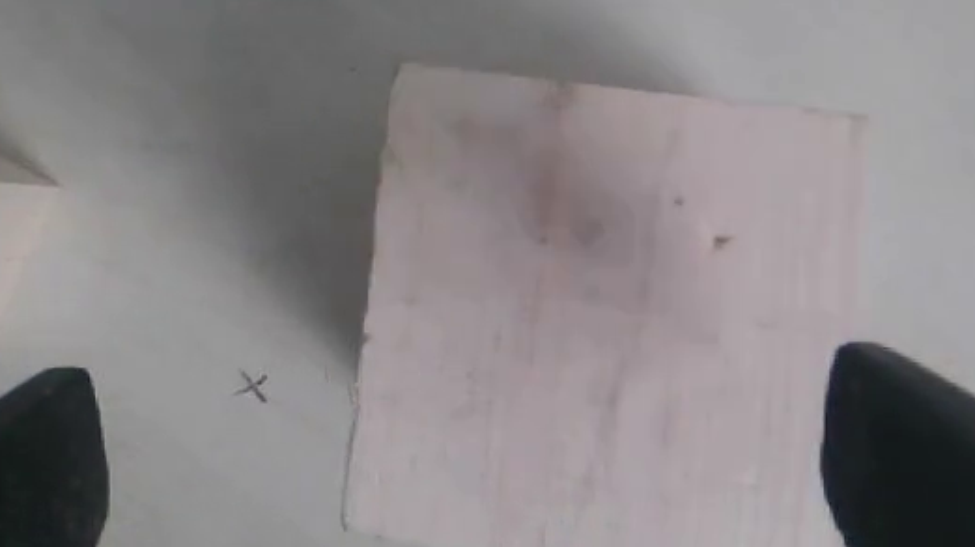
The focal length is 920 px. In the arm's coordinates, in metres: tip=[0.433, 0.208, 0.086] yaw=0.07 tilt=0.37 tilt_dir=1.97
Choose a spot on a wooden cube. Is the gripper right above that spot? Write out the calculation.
Wooden cube: at (609, 307)
Spot straight below the gripper: (474, 380)
Offset right in the image ≈ 0.021 m
Offset up in the image ≈ 0.012 m
Image right, in the arm's axes = (cos(yaw), sin(yaw)) = (cos(0.07), sin(0.07)) = (0.998, 0.070)
Image up, in the arm's axes = (-sin(yaw), cos(yaw)) = (-0.070, 0.998)
Move = offset right * image right + offset up * image up = 0.021 * (0.998, 0.070) + 0.012 * (-0.070, 0.998) = (0.020, 0.013) m
Goal = tip + move = (0.433, 0.208) + (0.020, 0.013) = (0.453, 0.221) m
Length of the move = sqrt(0.020^2 + 0.013^2) = 0.024 m
Lined up (within 0.02 m)? 0.024 >= 0.02, so no
